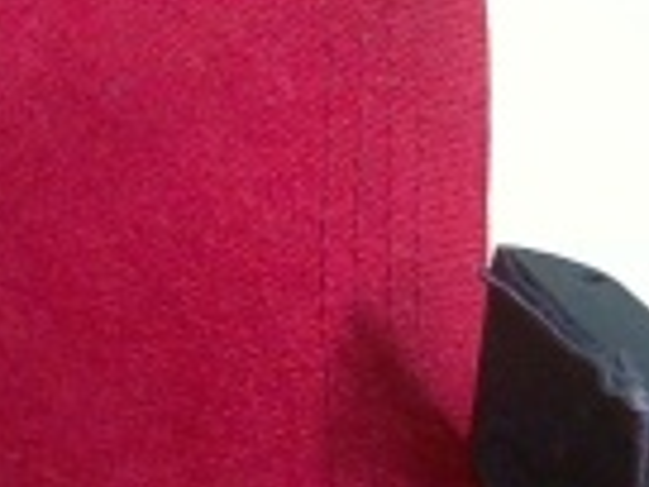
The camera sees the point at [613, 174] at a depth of 16.6 centimeters.
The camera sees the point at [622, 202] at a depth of 16.3 centimeters.
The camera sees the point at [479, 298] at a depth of 12.6 centimeters.
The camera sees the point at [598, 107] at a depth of 17.2 centimeters.
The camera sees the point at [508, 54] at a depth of 16.9 centimeters.
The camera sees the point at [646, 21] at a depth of 18.9 centimeters.
